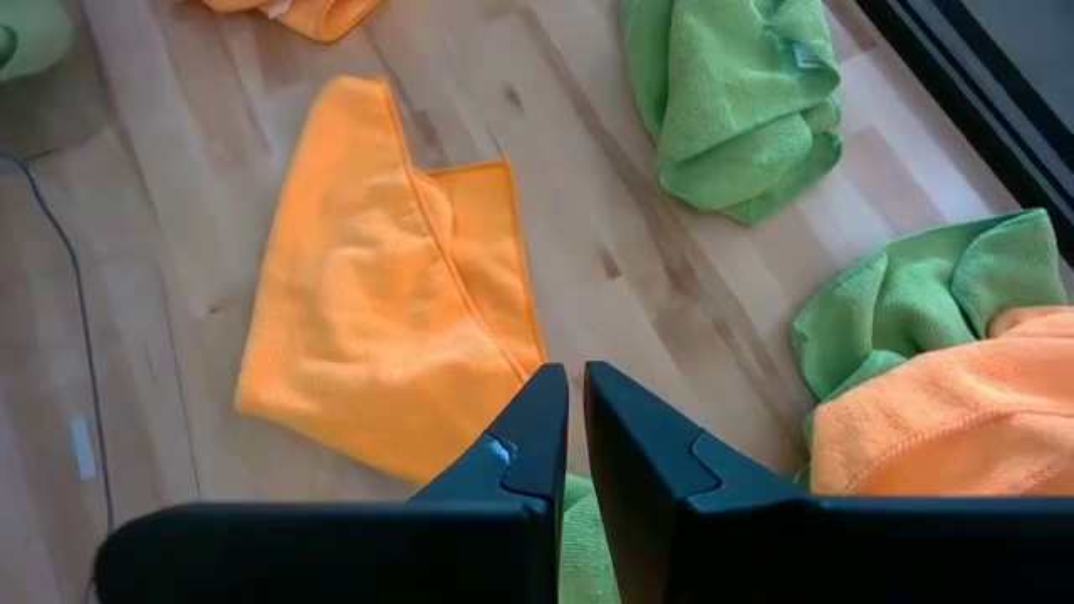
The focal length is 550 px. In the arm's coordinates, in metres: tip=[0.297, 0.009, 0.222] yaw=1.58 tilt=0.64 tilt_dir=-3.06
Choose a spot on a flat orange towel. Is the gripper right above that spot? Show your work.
Flat orange towel: at (378, 294)
Spot straight below the gripper: (571, 435)
Offset right in the picture ≈ -0.117 m
Offset up in the picture ≈ 0.083 m
Picture right, in the arm's axes = (cos(yaw), sin(yaw)) = (cos(1.58), sin(1.58)) = (-0.009, 1.000)
Picture up, in the arm's axes = (-sin(yaw), cos(yaw)) = (-1.000, -0.009)
Move = offset right * picture right + offset up * picture up = -0.117 * (-0.009, 1.000) + 0.083 * (-1.000, -0.009) = (-0.082, -0.118) m
New position = tip + move = (0.297, 0.009) + (-0.082, -0.118) = (0.215, -0.109) m
Distance to move = sqrt((-0.082)^2 + (-0.118)^2) = 0.144 m
Lined up (within 0.02 m)? 0.144 >= 0.02, so no
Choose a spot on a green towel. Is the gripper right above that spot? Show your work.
Green towel: at (739, 101)
Spot straight below the gripper: (571, 435)
Offset right in the picture ≈ 0.110 m
Offset up in the picture ≈ 0.203 m
Picture right, in the arm's axes = (cos(yaw), sin(yaw)) = (cos(1.58), sin(1.58)) = (-0.009, 1.000)
Picture up, in the arm's axes = (-sin(yaw), cos(yaw)) = (-1.000, -0.009)
Move = offset right * picture right + offset up * picture up = 0.110 * (-0.009, 1.000) + 0.203 * (-1.000, -0.009) = (-0.204, 0.108) m
New position = tip + move = (0.297, 0.009) + (-0.204, 0.108) = (0.093, 0.117) m
Distance to move = sqrt((-0.204)^2 + 0.108^2) = 0.231 m
Lined up (within 0.02 m)? 0.231 >= 0.02, so no
